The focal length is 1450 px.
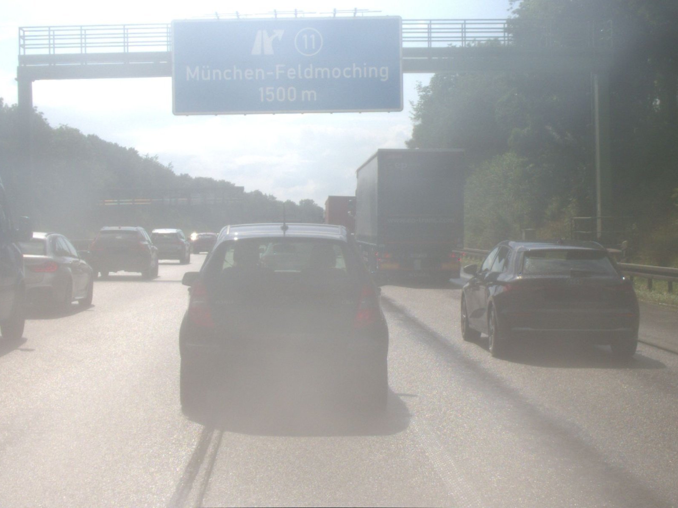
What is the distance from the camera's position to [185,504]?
321 inches

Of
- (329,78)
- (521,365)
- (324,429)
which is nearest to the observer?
(324,429)

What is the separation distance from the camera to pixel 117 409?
12.2m

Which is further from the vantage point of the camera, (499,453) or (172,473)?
(499,453)

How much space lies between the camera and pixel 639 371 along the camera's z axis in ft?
53.0

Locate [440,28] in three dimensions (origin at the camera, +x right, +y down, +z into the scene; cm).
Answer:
(351, -778, 5039)

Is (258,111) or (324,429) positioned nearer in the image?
(324,429)

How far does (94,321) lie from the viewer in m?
23.6

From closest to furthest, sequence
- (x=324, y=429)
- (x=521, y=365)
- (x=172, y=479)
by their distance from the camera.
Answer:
1. (x=172, y=479)
2. (x=324, y=429)
3. (x=521, y=365)

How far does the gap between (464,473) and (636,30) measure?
167 ft

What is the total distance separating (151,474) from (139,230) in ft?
118

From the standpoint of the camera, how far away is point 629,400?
43.6ft

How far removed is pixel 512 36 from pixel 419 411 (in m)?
39.6

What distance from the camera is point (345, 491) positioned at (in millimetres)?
8546

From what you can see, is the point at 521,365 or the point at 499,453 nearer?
the point at 499,453

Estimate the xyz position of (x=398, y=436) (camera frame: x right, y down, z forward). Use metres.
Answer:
(0.45, 1.35, 10.85)

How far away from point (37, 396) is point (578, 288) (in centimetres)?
663

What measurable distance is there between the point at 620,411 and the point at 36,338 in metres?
9.95

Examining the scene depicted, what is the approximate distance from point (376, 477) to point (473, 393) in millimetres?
4843

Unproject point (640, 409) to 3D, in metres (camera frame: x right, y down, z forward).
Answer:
(2.61, 1.34, 12.62)

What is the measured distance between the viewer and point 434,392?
1372 centimetres

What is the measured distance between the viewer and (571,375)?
1552cm

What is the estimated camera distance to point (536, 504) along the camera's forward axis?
8136mm
